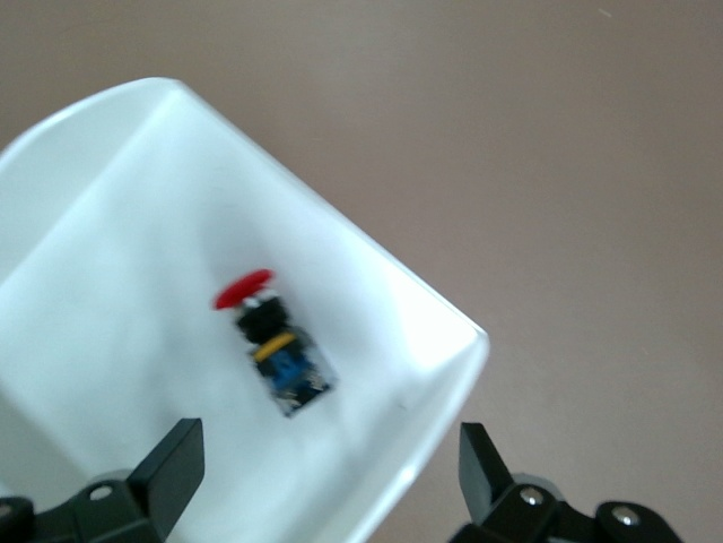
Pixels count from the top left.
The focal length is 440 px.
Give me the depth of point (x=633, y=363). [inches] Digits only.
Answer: 10.6
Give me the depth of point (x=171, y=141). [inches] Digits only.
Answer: 11.2
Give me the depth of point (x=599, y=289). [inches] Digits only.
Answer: 10.8
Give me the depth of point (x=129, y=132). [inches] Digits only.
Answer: 11.0
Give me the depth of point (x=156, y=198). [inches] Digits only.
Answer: 11.0
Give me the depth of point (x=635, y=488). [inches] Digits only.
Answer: 10.2
